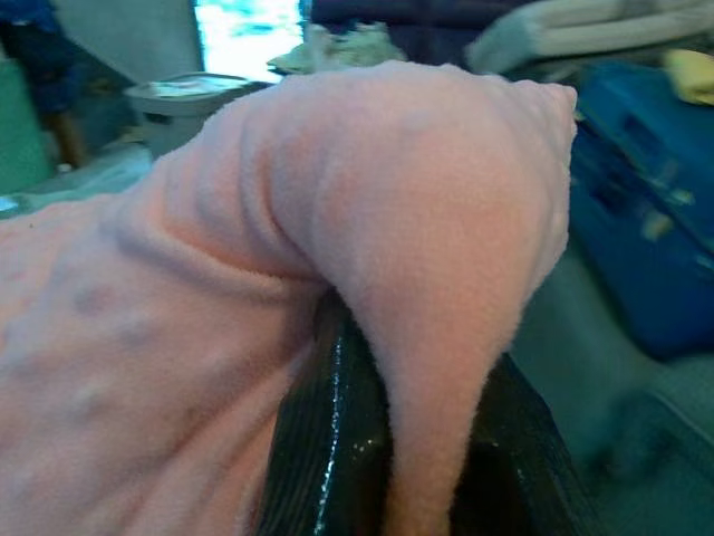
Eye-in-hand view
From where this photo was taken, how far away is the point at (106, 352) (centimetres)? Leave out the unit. 9.8
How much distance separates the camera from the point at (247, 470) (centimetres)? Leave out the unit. 9.0
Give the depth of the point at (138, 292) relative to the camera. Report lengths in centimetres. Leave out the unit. 10.1
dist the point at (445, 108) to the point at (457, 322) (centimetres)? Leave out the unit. 3.6
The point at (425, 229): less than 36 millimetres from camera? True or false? False
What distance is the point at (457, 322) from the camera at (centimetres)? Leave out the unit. 5.8
